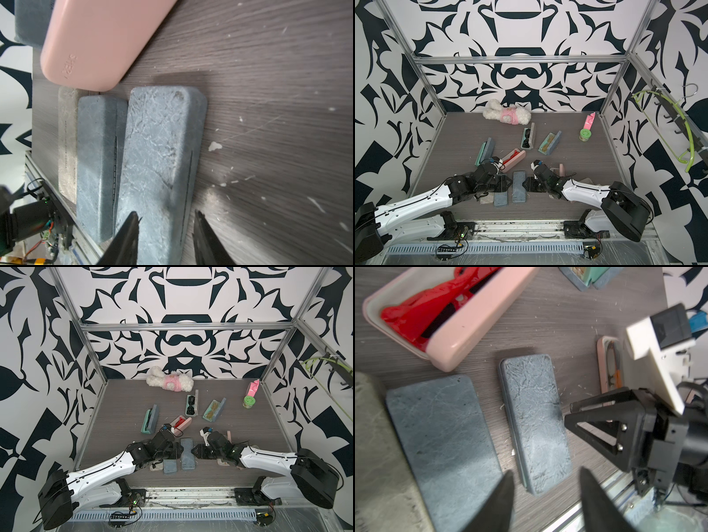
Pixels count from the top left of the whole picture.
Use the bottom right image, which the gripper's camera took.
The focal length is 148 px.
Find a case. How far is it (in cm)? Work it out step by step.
Position in the image: (535, 422)
Edges: (522, 356), (549, 489)
Size in the image = sqrt((549 - 522)^2 + (489 - 356)^2) = 136 px
Physical size: about 15.7 cm
Distance from the camera = focal length * physical size / size in the image = 148 * 15.7 / 136 = 17.1 cm
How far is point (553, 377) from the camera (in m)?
0.198
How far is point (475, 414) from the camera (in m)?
0.146
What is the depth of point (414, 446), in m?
0.121
